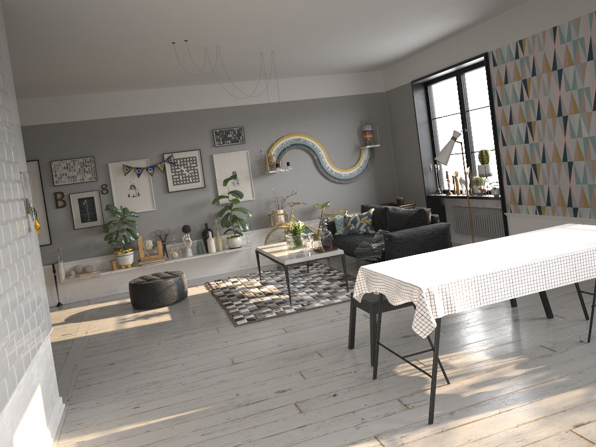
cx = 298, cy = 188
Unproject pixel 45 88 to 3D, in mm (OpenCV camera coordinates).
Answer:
(-3353, -1323, 6843)

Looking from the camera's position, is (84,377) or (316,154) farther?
(316,154)

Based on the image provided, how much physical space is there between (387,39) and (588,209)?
3115mm

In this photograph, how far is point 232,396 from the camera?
3.59 metres

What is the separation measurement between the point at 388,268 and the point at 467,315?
1671mm

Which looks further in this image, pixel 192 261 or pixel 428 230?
pixel 192 261

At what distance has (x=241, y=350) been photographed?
4.52 m

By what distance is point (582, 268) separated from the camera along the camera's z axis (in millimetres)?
3150

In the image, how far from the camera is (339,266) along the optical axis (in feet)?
24.6

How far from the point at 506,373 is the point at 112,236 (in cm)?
564

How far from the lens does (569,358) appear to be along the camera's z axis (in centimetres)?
349

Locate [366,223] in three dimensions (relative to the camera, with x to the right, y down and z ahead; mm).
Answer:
(1014, 513, 7567)

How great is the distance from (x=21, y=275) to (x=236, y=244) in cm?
496

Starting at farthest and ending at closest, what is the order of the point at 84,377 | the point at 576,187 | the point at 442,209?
the point at 442,209, the point at 576,187, the point at 84,377

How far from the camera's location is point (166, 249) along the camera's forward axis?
791 centimetres

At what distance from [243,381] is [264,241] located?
462cm

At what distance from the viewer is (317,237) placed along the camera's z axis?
8.48 metres

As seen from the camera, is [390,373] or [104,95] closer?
[390,373]

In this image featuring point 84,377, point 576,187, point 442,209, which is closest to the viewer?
point 84,377

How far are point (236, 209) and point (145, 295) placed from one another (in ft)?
6.89

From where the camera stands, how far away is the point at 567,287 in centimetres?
506

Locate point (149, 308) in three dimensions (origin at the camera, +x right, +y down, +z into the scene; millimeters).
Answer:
(-1877, 1520, 6500)

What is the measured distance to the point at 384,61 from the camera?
825cm
